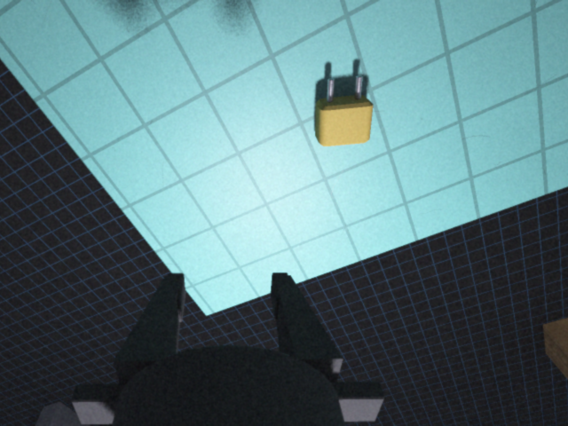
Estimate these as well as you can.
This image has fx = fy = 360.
The horizontal offset in the image from the tool tip to the plug is 8.0 cm to the right.
Along the gripper's pointing direction, the plug lies ahead of the fingertips by 12.1 cm.
The camera's distance to point (136, 222) comes out to 32.6 cm.
Lining my fingers up with point (136, 222) takes a sideways move of 8.3 cm to the left.
The distance from the fingertips to point (176, 238) is 17.7 cm.
Straight-line range from the fingertips to point (457, 183): 24.0 cm.
